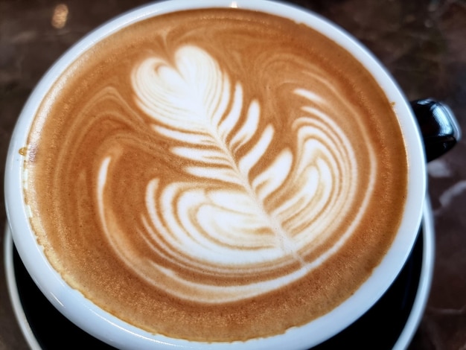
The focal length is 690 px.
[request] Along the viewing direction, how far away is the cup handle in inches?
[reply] about 7.2 inches
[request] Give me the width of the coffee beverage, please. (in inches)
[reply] about 3.7 inches
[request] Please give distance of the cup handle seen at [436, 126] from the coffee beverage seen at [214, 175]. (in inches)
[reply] about 2.4 inches
